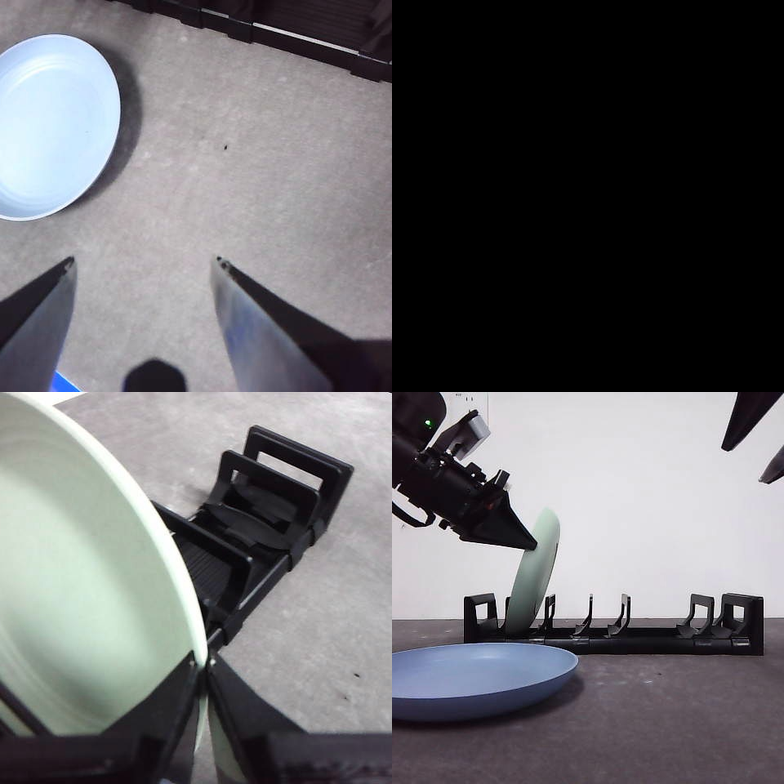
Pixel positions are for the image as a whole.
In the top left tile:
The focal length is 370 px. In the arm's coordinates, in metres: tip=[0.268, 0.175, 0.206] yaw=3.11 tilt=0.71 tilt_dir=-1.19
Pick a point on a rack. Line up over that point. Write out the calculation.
Rack: at (307, 33)
Spot straight below the gripper: (222, 284)
Offset right in the picture ≈ 0.083 m
Offset up in the picture ≈ 0.208 m
Picture right, in the arm's axes = (cos(yaw), sin(yaw)) = (cos(3.11), sin(3.11)) = (-1.000, 0.032)
Picture up, in the arm's axes = (-sin(yaw), cos(yaw)) = (-0.032, -1.000)
Move = offset right × picture right + offset up × picture up = 0.083 × (-1.000, 0.032) + 0.208 × (-0.032, -1.000) = (-0.090, -0.205) m
New position = tip + move = (0.268, 0.175) + (-0.090, -0.205) = (0.178, -0.030) m
Distance to move = √((-0.090)² + (-0.205)²) = 0.224 m
Lined up already (within 0.02 m)? 0.224 ≥ 0.02, so no
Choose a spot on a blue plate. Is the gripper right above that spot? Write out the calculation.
Blue plate: at (38, 126)
Spot straight below the gripper: (222, 284)
Offset right in the picture ≈ -0.192 m
Offset up in the picture ≈ 0.170 m
Picture right, in the arm's axes = (cos(yaw), sin(yaw)) = (cos(3.11), sin(3.11)) = (-1.000, 0.032)
Picture up, in the arm's axes = (-sin(yaw), cos(yaw)) = (-0.032, -1.000)
Move = offset right × picture right + offset up × picture up = -0.192 × (-1.000, 0.032) + 0.170 × (-0.032, -1.000) = (0.187, -0.176) m
New position = tip + move = (0.268, 0.175) + (0.187, -0.176) = (0.455, -0.001) m
Distance to move = √(0.187² + (-0.176)²) = 0.257 m
Lined up (within 0.02 m)? 0.257 ≥ 0.02, so no
